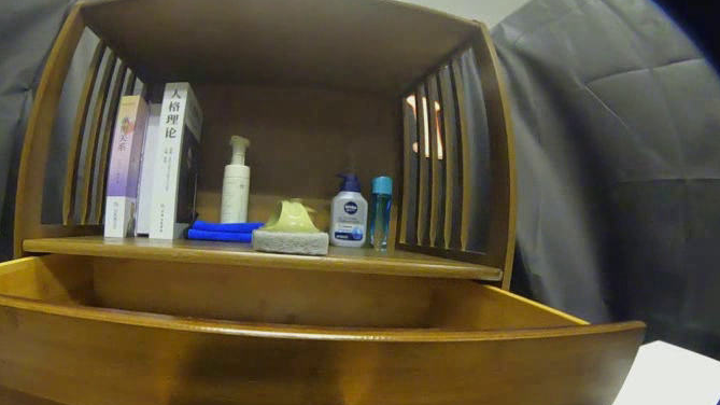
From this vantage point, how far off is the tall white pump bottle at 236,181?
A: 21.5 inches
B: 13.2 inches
A
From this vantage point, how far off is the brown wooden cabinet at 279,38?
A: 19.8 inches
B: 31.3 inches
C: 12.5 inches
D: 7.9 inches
A
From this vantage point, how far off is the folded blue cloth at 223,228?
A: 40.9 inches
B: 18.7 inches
B
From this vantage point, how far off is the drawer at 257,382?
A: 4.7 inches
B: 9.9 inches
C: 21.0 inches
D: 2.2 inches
A
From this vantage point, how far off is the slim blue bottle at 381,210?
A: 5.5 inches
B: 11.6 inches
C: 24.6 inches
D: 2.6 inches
C
